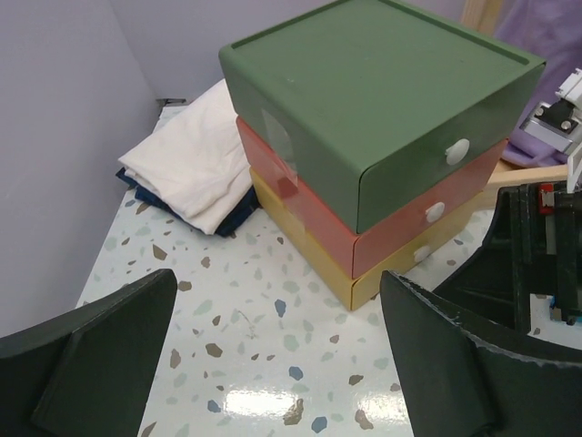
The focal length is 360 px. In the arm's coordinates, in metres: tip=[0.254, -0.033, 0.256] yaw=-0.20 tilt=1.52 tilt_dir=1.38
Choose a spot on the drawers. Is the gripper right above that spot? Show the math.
Drawers: at (382, 118)
Going straight down, the gripper lands at: (314, 405)
Error right in the image ≈ 0.066 m
Error up in the image ≈ 0.133 m
Image right, in the arm's axes = (cos(yaw), sin(yaw)) = (cos(-0.20), sin(-0.20)) = (0.980, -0.199)
Image up, in the arm's axes = (-sin(yaw), cos(yaw)) = (0.199, 0.980)
Move = error right × image right + error up × image up = 0.066 × (0.980, -0.199) + 0.133 × (0.199, 0.980) = (0.091, 0.117) m
New position = tip + move = (0.254, -0.033) + (0.091, 0.117) = (0.345, 0.084) m
Length of the move = √(0.091² + 0.117²) = 0.148 m
Lined up (within 0.02 m)? 0.148 ≥ 0.02, so no
